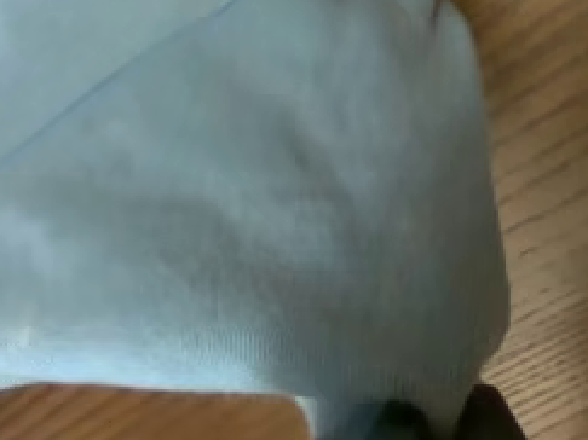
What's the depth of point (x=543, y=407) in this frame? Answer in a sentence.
In this image, the depth of point (x=543, y=407) is roughly 30.4 centimetres.
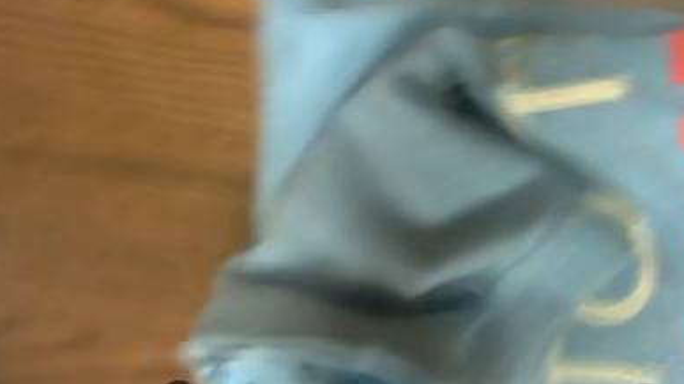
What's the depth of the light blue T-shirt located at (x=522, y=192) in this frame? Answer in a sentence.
In this image, the depth of the light blue T-shirt located at (x=522, y=192) is roughly 17.3 centimetres.
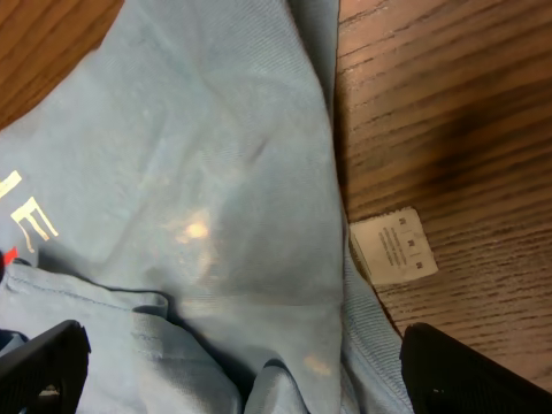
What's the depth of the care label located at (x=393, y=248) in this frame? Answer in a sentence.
In this image, the depth of the care label located at (x=393, y=248) is roughly 14.0 centimetres.
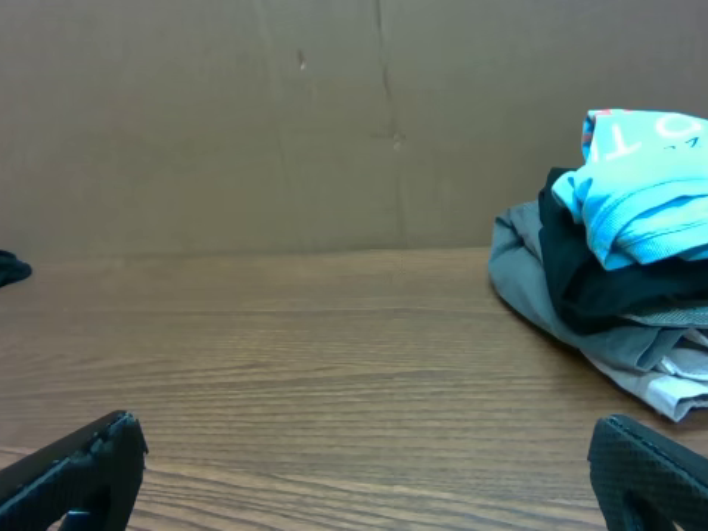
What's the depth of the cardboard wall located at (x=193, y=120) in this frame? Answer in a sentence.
In this image, the depth of the cardboard wall located at (x=193, y=120) is roughly 64.2 centimetres.
